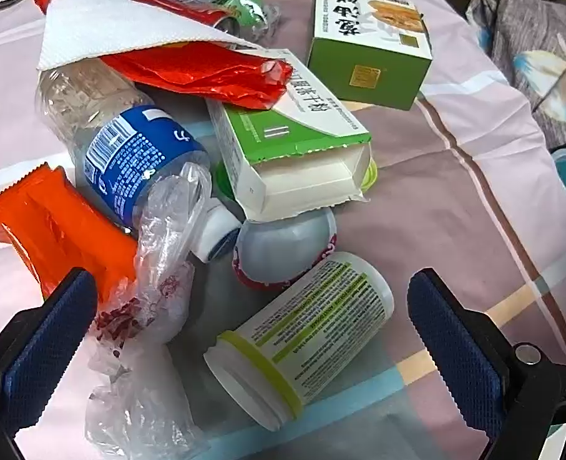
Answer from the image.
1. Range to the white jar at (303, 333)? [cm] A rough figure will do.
It's about 17 centimeters away.
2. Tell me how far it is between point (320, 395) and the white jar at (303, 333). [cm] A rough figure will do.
About 6 centimeters, straight-line.
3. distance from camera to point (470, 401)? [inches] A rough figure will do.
3 inches from the camera.
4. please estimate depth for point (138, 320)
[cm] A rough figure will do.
Around 16 centimeters.
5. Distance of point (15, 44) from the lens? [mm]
292 millimeters from the camera.
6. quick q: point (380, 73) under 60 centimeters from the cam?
yes
